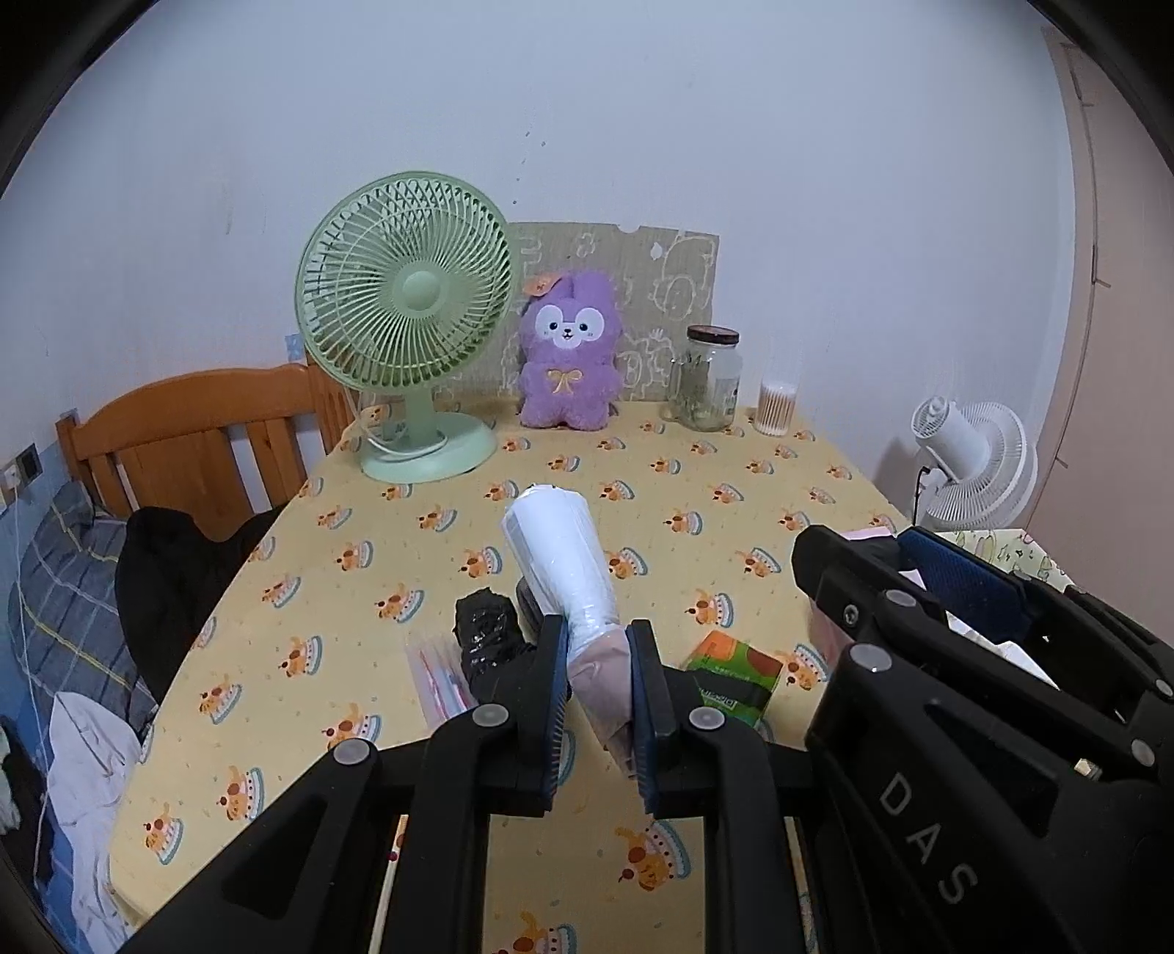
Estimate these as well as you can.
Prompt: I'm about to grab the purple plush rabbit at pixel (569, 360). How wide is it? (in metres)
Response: 0.126 metres

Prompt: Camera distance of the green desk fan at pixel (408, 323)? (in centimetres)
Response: 35.0 centimetres

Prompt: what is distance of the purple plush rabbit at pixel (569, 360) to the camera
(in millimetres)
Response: 562 millimetres

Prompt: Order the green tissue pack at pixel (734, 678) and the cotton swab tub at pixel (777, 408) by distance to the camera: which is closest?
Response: the green tissue pack

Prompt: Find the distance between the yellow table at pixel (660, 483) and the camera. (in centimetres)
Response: 48.6 centimetres

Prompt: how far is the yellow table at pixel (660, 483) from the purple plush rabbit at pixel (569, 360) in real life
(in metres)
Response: 0.210 metres

